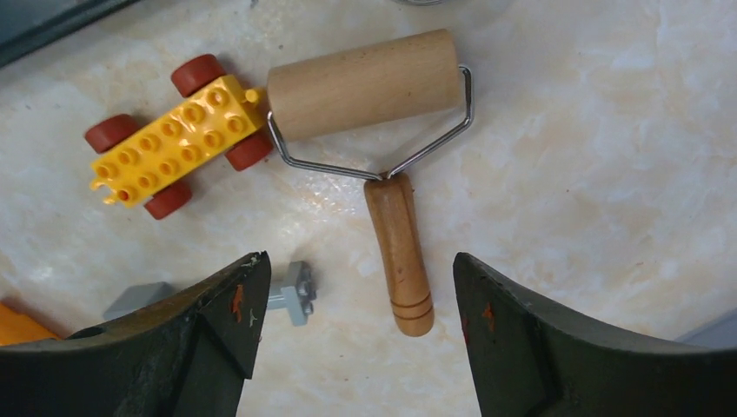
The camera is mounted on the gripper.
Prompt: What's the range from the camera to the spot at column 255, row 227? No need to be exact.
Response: Looks like 26 centimeters.

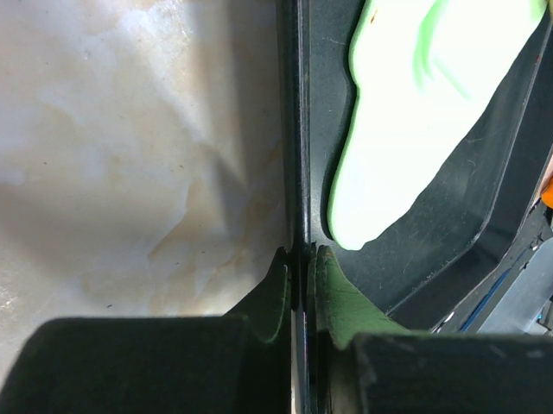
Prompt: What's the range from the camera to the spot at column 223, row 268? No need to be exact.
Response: Looks like 14 centimeters.

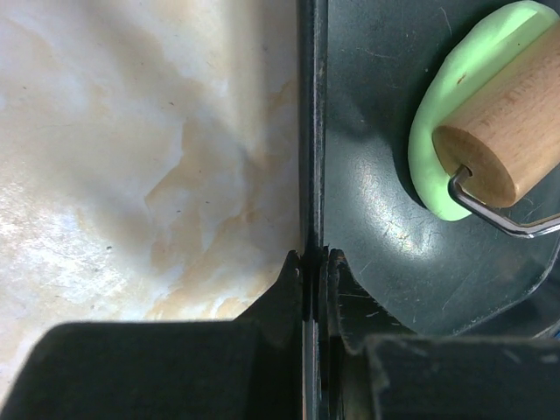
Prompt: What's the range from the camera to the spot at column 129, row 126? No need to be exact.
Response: Looks like 11 centimeters.

